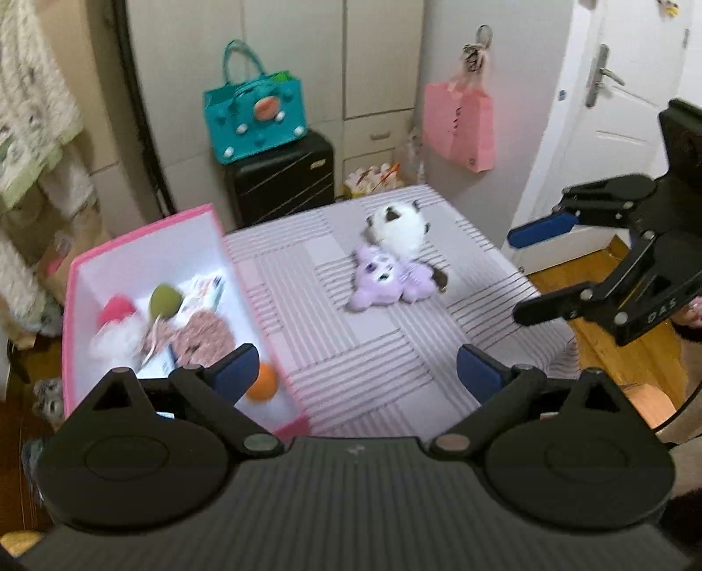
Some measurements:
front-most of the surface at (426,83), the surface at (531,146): the surface at (531,146)
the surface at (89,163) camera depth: 86.5 centimetres
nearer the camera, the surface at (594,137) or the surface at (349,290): the surface at (349,290)
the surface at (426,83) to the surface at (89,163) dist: 137.5 centimetres
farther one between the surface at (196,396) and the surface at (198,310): the surface at (198,310)
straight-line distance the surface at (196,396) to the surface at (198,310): 32.8 centimetres
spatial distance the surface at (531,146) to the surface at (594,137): 30.9 centimetres
